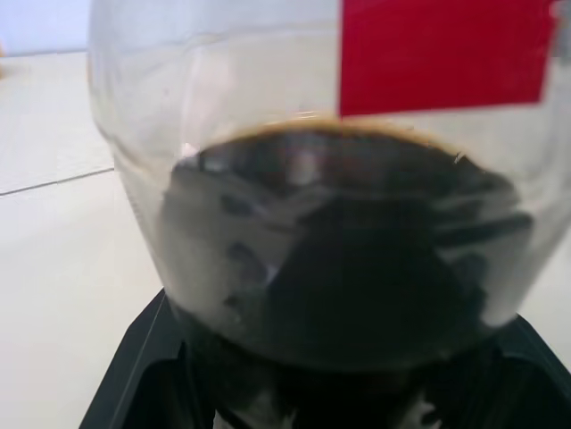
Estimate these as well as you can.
the spot at pixel column 191, row 373-the spot at pixel column 14, row 47 closer to camera: The spot at pixel column 191, row 373
line length the spot at pixel column 14, row 47 to the spot at pixel column 170, row 354: 629 mm
estimated depth of the spot at pixel column 533, row 355: 67 mm
the spot at pixel column 170, row 354 distance from lens: 65 mm
the spot at pixel column 528, row 348 depth (from camera): 68 mm
est. distance the spot at pixel column 528, row 348 to the spot at pixel column 191, row 373: 68 mm
